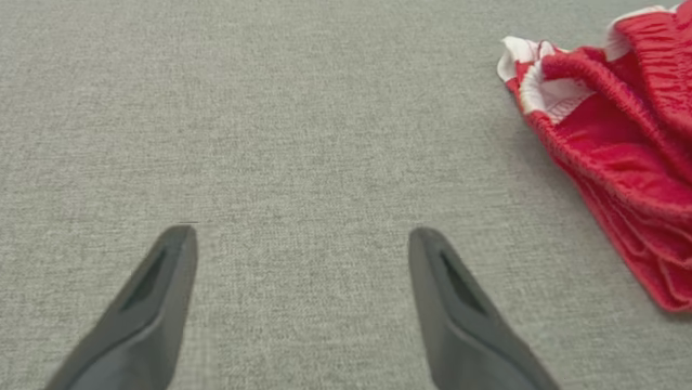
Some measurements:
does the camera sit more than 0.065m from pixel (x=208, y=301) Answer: yes
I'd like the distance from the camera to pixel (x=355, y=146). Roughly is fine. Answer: 0.21m
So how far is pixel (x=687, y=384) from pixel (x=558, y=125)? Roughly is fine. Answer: 0.10m
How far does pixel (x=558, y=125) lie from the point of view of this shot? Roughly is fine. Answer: 0.21m
